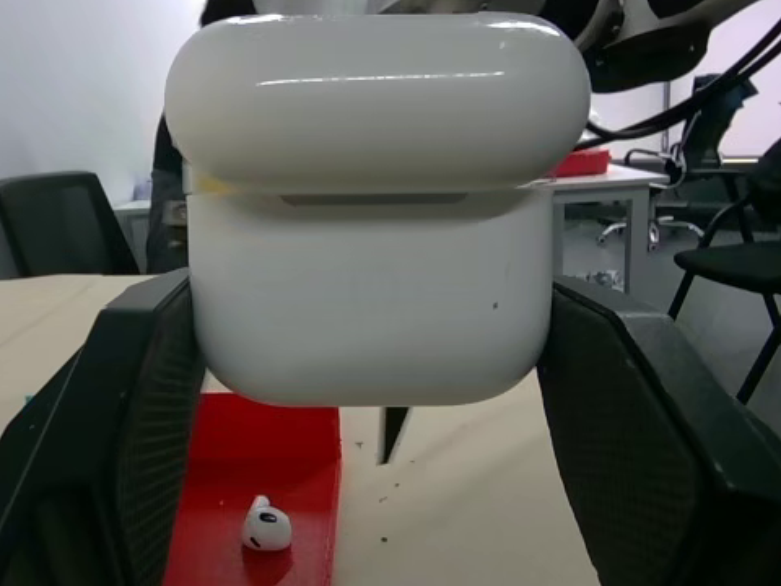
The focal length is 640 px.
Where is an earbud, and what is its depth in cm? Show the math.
Pixel: (266, 529)
Endpoints: (266, 498), (266, 551)
Size in the image = 551 − 498 = 53 px
Physical size ≈ 1.9 cm
Distance from the camera = focal length × physical size / size in the image = 640 × 1.9 / 53 = 22.9 cm
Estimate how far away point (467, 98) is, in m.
0.072
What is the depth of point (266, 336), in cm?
8.6
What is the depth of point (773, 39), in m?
0.335
